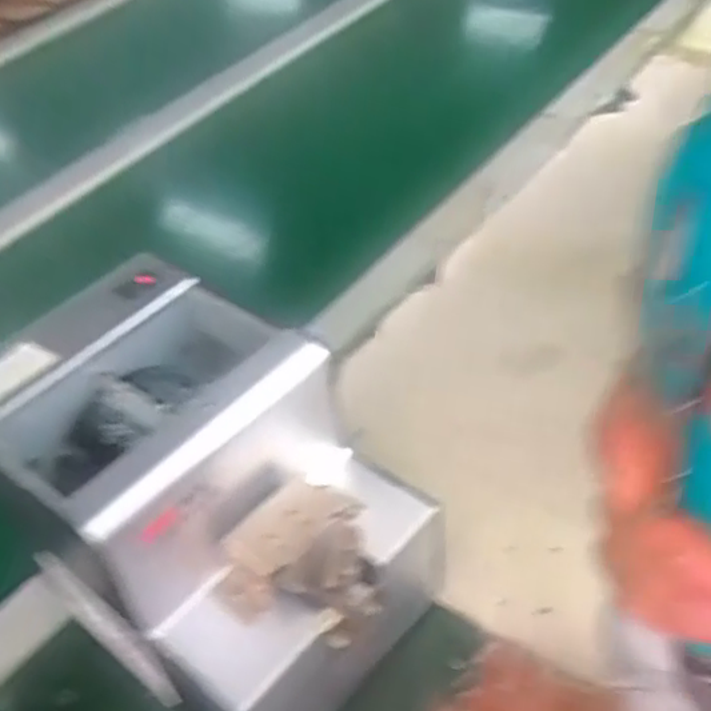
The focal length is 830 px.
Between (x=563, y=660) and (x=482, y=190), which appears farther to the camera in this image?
(x=482, y=190)

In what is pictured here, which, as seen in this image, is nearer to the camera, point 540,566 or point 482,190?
point 540,566

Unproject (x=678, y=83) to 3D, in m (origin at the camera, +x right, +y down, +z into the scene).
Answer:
(0.283, -0.238, 0.747)

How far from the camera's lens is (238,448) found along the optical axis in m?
0.328

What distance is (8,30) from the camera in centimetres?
111.8

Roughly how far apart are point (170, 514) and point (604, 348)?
1.047 ft

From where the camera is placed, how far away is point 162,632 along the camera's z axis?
0.321 m

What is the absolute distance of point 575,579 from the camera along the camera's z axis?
1.331ft

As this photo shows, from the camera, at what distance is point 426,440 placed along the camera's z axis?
1.585 feet

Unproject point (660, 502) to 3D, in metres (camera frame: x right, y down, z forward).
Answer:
(0.081, 0.039, 0.219)

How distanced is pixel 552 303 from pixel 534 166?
16.2 centimetres

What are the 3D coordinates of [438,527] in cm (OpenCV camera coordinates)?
(3.6, 7.5, 35.8)

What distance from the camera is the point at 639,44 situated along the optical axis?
811 mm

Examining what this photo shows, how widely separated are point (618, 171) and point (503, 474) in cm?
31.2

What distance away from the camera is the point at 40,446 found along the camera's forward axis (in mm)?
354

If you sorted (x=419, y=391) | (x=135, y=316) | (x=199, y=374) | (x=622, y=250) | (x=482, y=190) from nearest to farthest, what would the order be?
1. (x=135, y=316)
2. (x=199, y=374)
3. (x=419, y=391)
4. (x=622, y=250)
5. (x=482, y=190)

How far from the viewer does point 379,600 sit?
34.5 centimetres

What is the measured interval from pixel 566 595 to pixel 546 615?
0.57 inches

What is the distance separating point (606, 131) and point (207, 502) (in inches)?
20.71

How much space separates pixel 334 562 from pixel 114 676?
146 mm

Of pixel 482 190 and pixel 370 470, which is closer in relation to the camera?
pixel 370 470

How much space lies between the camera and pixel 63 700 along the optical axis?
0.385 meters

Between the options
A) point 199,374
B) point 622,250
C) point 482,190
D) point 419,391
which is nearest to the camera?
point 199,374
